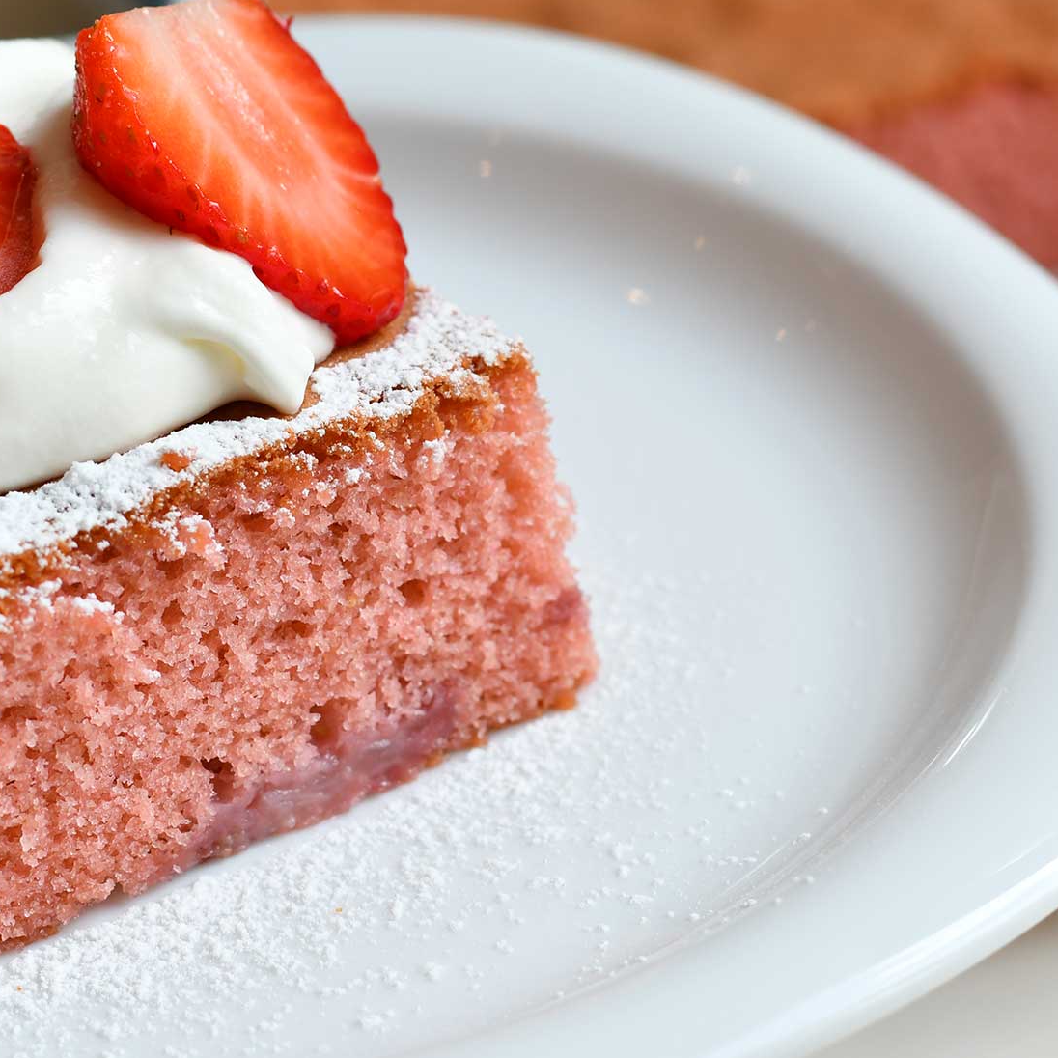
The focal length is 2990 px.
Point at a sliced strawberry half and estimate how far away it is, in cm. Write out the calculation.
Pixel: (241, 151)
Endpoints: (102, 19), (400, 301)
Span in the image = √((400 - 102)² + (301 - 19)²) = 410 px
Real span ≈ 3.0 cm
Distance = focal length · real span / span in the image = 2990 · 3.0 / 410 = 21.9 cm
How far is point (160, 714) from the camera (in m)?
0.210
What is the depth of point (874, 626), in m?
0.230
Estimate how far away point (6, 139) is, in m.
0.221
